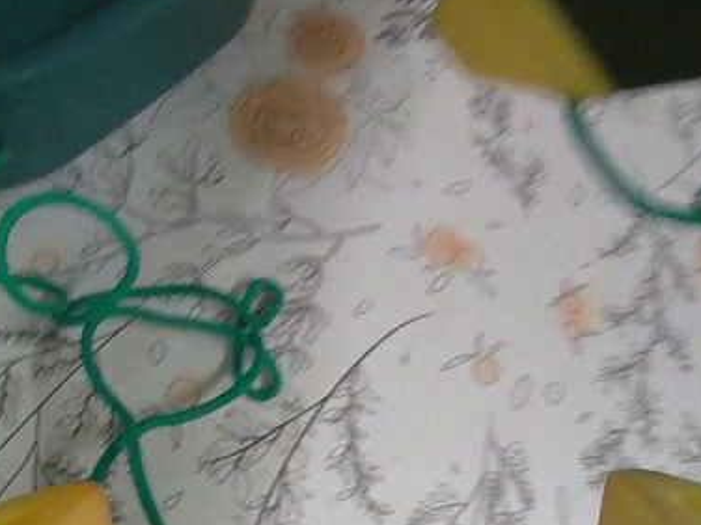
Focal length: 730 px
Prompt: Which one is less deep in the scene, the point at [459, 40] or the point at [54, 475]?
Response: the point at [459, 40]

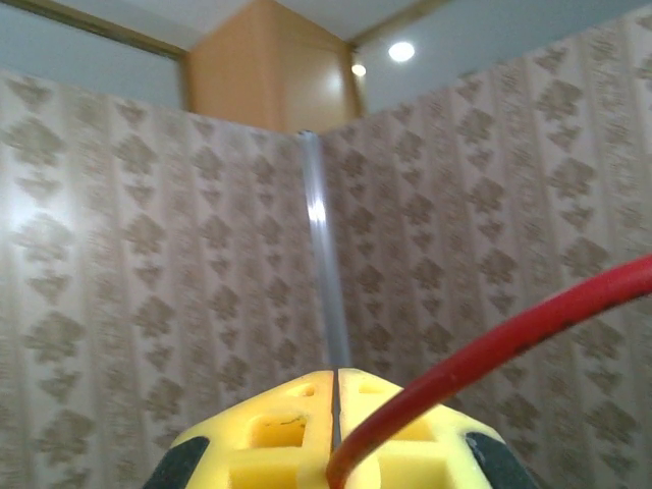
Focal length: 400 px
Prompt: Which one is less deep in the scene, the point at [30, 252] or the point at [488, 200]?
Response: the point at [30, 252]

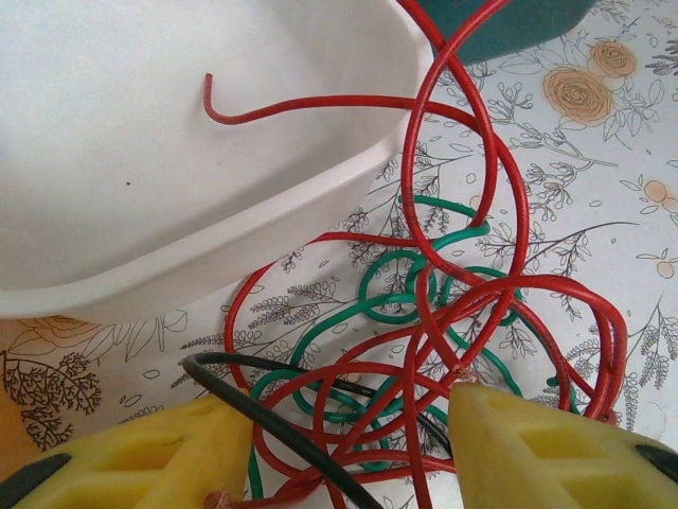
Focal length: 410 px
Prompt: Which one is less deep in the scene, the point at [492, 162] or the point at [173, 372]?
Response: the point at [492, 162]

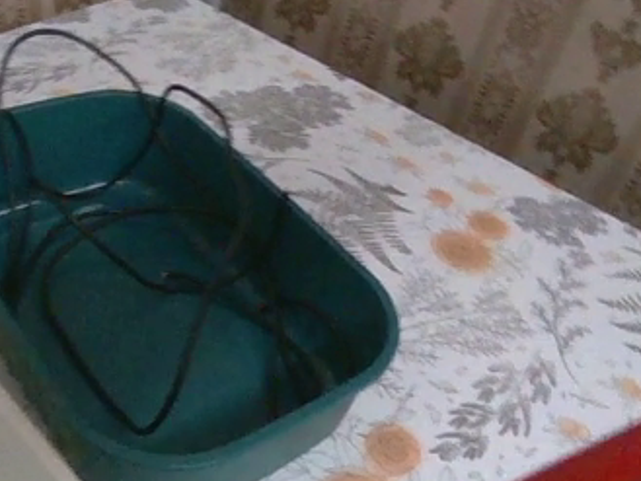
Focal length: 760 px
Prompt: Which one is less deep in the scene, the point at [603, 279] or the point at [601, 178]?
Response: the point at [603, 279]

